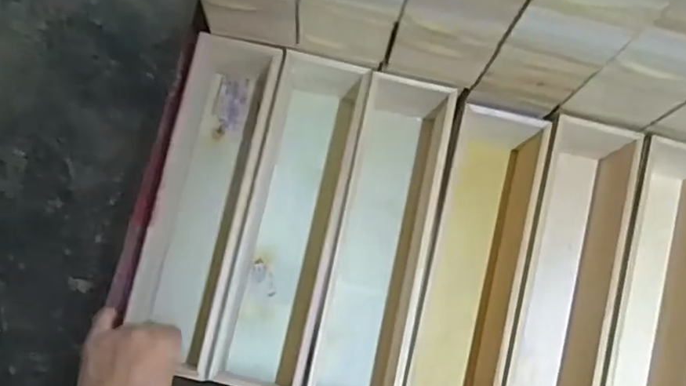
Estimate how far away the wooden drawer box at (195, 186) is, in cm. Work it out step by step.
Opposite edges: (263, 46), (184, 374)
Actual span ≈ 39.8 cm
Apparent span = √((263 - 184)² + (374 - 46)²) = 337 px
Focal length ≈ 600 px
Depth = focal length × actual span / apparent span = 600 × 39.8 / 337 = 70.9 cm
